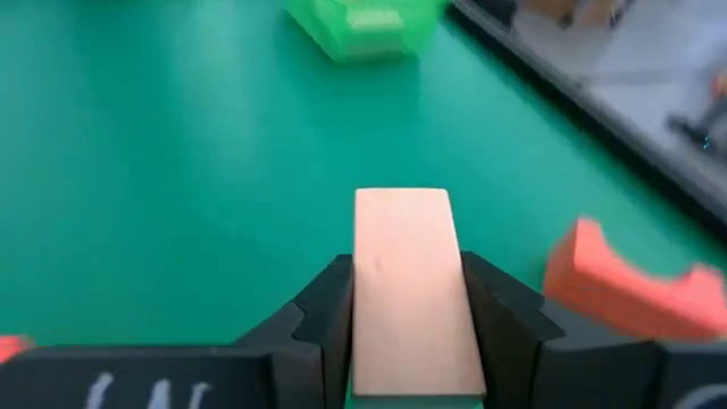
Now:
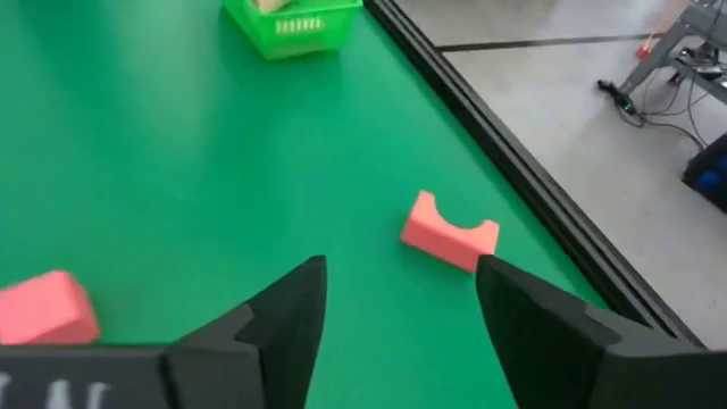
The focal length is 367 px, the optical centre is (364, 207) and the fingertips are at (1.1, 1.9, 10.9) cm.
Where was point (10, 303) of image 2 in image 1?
out of view
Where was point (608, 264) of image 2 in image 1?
out of view
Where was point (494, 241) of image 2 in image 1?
[716, 303]
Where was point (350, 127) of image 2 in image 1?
[442, 140]
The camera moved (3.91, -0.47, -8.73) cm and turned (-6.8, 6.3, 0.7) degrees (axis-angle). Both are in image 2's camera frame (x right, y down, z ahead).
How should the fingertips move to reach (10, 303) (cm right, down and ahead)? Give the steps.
Same point in image 1: out of view, so can't triangulate
Depth ≈ 17.2 cm
Right of the camera ≈ -16.8 cm
Down from the camera ≈ 4.6 cm
From the fingertips = (right, down, depth) - fingertips = (-16.8, 4.6, 17.2) - (1.1, 1.9, 10.9) = (-17.9, 2.7, 6.3) cm
If I closed now, would that point be between the fingertips? no
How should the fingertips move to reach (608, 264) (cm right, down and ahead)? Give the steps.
Same point in image 1: out of view, so can't triangulate
Depth ≈ 28.4 cm
Right of the camera ≈ 19.1 cm
Down from the camera ≈ 4.4 cm
From the fingertips = (right, down, depth) - fingertips = (19.1, 4.4, 28.4) - (1.1, 1.9, 10.9) = (18.0, 2.5, 17.5) cm
If I closed now, would that point be between the fingertips? no
